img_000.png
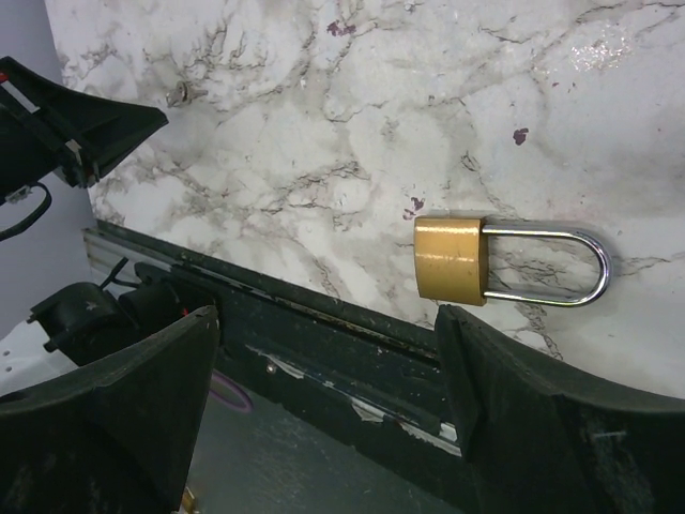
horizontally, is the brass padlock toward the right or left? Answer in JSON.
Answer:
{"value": "right"}
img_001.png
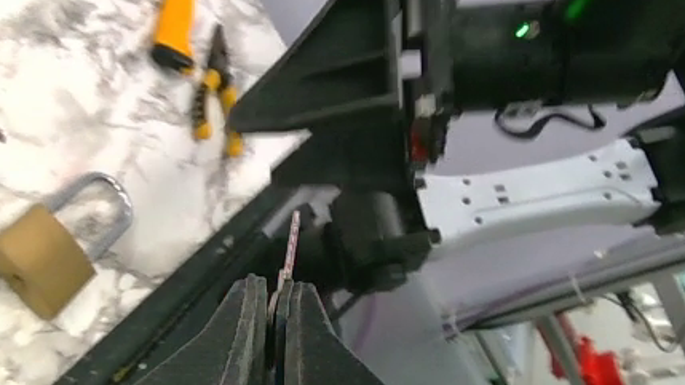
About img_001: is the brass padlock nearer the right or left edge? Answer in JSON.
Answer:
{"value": "left"}
